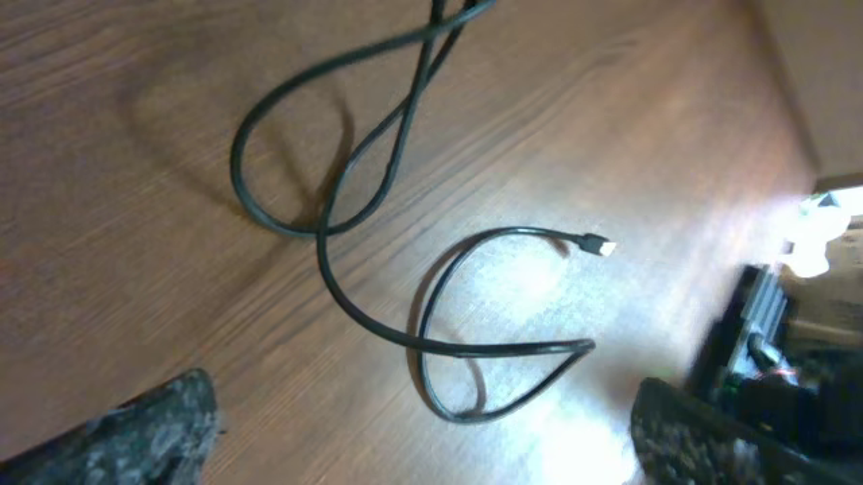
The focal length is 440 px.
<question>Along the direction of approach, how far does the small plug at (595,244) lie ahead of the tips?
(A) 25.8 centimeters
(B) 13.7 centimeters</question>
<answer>(A) 25.8 centimeters</answer>
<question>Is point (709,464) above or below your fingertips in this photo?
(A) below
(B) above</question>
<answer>(A) below</answer>
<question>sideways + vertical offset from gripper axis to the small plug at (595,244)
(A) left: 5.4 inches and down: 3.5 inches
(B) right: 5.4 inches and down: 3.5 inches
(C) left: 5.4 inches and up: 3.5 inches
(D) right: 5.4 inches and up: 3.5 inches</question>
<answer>(B) right: 5.4 inches and down: 3.5 inches</answer>
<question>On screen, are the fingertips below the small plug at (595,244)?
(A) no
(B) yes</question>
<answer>(B) yes</answer>
